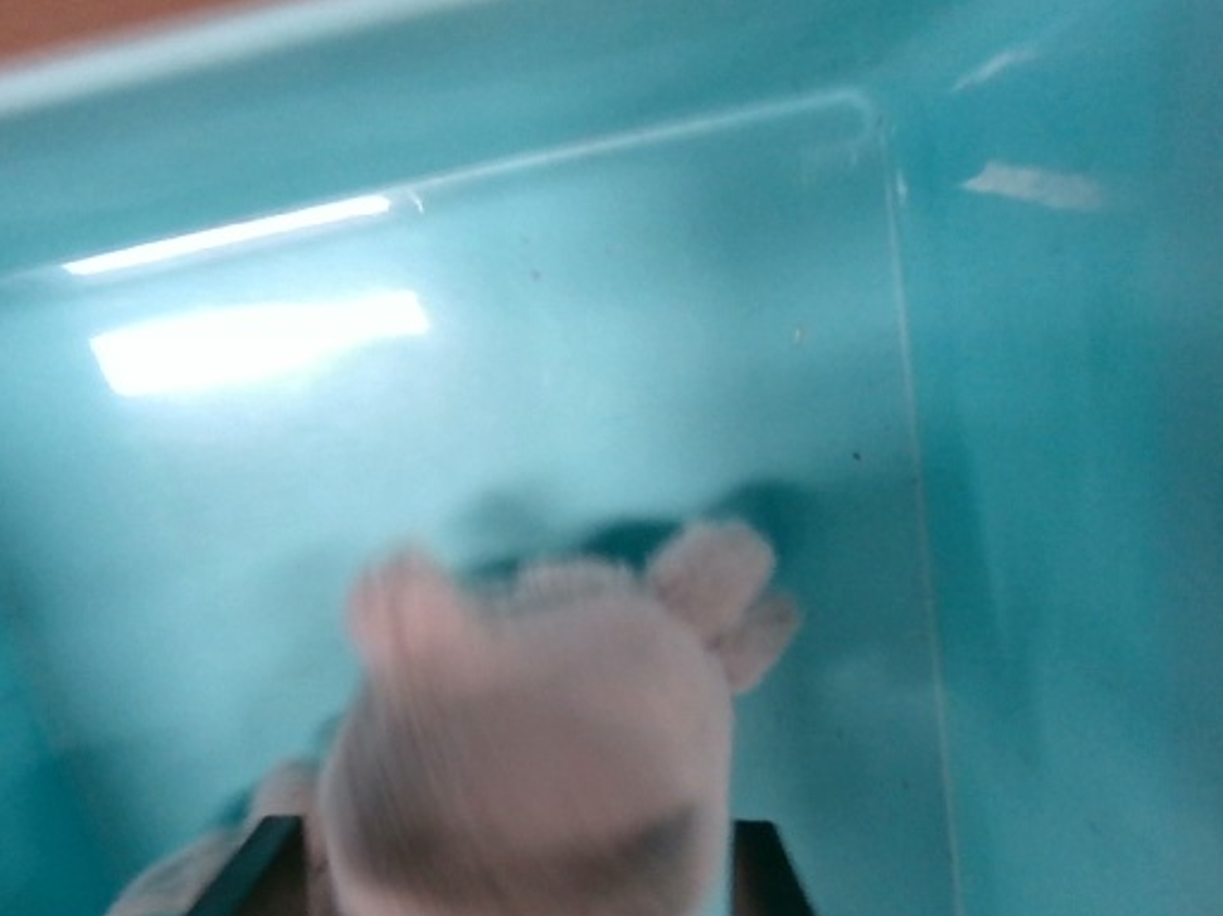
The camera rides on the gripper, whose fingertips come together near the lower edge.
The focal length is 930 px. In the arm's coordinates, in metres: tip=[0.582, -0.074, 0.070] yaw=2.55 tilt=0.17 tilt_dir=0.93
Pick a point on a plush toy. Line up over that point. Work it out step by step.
Plush toy: pixel (511, 809)
Spot straight below the gripper: (517, 889)
Offset right in the picture ≈ 0.000 m
Offset up in the picture ≈ 0.020 m
Picture right, in the arm's axes = (cos(yaw), sin(yaw)) = (cos(2.55), sin(2.55)) = (-0.830, 0.558)
Picture up, in the arm's axes = (-sin(yaw), cos(yaw)) = (-0.558, -0.830)
Move = offset right × picture right + offset up × picture up = 0.000 × (-0.830, 0.558) + 0.020 × (-0.558, -0.830) = (-0.011, -0.017) m
Goal = tip + move = (0.582, -0.074) + (-0.011, -0.017) = (0.571, -0.091) m
Length of the move = √((-0.011)² + (-0.017)²) = 0.02025 m
Already lined up (within 0.02 m)? 0.02025 ≥ 0.02, so no
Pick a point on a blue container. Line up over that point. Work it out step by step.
Blue container: pixel (892, 261)
Spot straight below the gripper: (517, 889)
Offset right in the picture ≈ 0.080 m
Offset up in the picture ≈ 0.108 m
Picture right, in the arm's axes = (cos(yaw), sin(yaw)) = (cos(2.55), sin(2.55)) = (-0.830, 0.558)
Picture up, in the arm's axes = (-sin(yaw), cos(yaw)) = (-0.558, -0.830)
Move = offset right × picture right + offset up × picture up = 0.080 × (-0.830, 0.558) + 0.108 × (-0.558, -0.830) = (-0.127, -0.045) m
Goal = tip + move = (0.582, -0.074) + (-0.127, -0.045) = (0.455, -0.119) m
Length of the move = √((-0.127)² + (-0.045)²) = 0.135 m
Already lined up (within 0.02 m)? 0.135 ≥ 0.02, so no
